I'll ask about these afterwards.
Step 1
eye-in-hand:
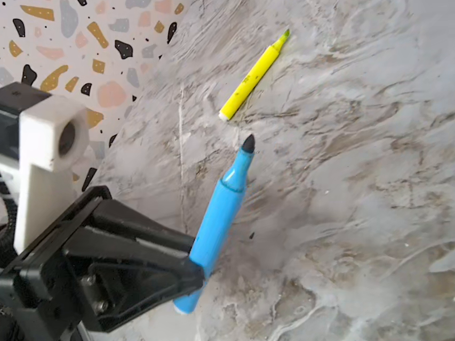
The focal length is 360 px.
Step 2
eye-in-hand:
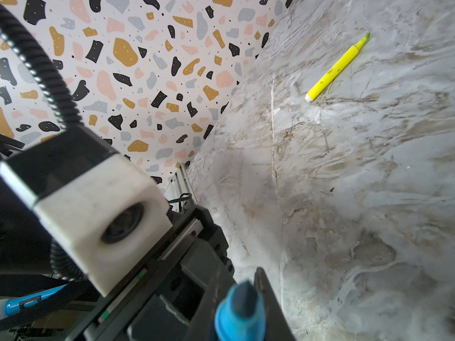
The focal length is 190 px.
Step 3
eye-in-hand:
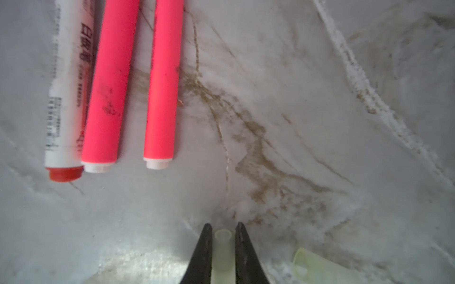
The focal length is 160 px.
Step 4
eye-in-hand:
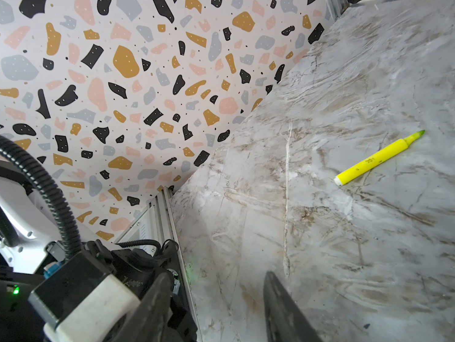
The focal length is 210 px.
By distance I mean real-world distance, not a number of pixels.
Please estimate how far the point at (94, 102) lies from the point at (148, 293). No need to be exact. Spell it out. five hundred fifty-three millimetres
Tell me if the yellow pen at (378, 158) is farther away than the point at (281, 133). no
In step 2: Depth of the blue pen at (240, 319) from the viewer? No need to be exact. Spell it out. sixty-four millimetres
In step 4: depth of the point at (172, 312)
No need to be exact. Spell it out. one hundred seventy-nine millimetres
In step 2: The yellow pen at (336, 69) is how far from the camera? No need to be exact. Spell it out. two hundred ninety-nine millimetres
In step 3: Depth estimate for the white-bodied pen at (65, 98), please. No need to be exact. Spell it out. eighty-two millimetres
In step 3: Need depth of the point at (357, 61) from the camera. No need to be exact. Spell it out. one hundred one millimetres
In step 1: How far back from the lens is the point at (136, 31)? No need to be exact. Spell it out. seven hundred sixty-four millimetres
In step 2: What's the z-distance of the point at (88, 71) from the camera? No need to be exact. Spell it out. five hundred forty-one millimetres
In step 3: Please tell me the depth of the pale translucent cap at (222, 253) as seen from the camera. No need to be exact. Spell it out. ninety-eight millimetres
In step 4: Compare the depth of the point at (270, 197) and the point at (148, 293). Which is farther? the point at (270, 197)
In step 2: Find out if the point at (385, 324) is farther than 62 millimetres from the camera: yes
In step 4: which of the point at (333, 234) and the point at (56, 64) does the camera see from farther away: the point at (56, 64)
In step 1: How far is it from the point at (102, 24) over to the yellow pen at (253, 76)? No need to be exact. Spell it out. four hundred thirty-eight millimetres
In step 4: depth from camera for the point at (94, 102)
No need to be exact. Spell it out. four hundred ninety-two millimetres
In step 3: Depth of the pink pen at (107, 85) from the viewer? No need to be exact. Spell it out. eighty-four millimetres
